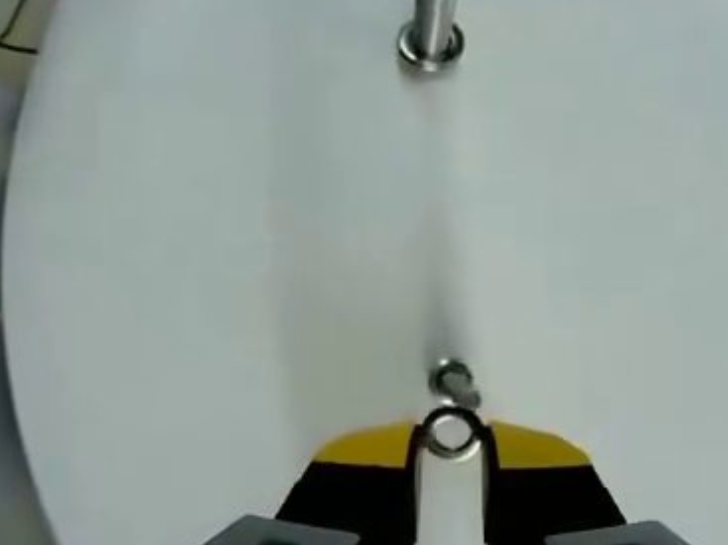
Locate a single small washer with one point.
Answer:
(459, 419)

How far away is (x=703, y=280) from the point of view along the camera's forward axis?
0.603 feet

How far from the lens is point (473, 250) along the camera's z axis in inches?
7.82

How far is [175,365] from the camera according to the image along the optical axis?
0.205 metres

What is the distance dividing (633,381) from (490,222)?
0.377 feet

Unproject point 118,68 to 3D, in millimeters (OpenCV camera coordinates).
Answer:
(-180, -135, 234)

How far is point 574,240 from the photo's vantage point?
194 millimetres

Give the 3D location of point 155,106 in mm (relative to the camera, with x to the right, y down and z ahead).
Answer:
(-134, -99, 226)

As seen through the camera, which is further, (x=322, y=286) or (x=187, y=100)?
(x=187, y=100)

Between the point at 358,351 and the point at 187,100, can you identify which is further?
the point at 187,100

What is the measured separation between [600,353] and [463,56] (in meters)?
0.180

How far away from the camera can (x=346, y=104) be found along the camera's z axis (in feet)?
0.702

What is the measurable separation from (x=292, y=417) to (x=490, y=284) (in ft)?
0.382

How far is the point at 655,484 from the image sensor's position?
0.173m

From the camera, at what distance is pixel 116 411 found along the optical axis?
0.205 m

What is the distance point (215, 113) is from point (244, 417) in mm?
165

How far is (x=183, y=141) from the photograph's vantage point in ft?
0.722
